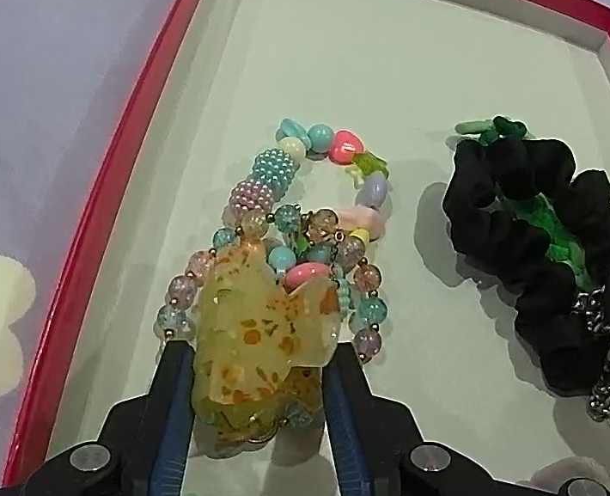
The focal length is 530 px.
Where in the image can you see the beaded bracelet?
[326,209]

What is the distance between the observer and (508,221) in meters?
0.153

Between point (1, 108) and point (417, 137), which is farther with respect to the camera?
point (417, 137)

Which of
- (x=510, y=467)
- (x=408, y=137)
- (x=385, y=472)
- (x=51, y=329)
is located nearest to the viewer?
(x=385, y=472)

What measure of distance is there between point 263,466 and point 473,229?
0.090 metres

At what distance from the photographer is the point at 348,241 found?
152 mm

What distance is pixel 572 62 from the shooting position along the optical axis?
0.235 meters

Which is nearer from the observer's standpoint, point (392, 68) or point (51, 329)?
point (51, 329)

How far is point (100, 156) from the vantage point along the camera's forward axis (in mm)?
153

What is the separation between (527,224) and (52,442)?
0.475 ft

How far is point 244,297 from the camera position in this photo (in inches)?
4.52

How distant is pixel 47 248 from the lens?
0.136 meters

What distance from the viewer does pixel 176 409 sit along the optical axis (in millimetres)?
95

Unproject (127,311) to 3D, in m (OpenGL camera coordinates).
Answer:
(-0.047, -0.017, -0.137)

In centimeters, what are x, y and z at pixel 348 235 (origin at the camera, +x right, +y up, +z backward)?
(1.3, 0.4, -15.5)

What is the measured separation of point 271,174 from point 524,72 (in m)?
0.140

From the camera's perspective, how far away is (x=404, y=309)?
15.6 centimetres

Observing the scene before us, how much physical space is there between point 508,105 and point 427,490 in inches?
6.99
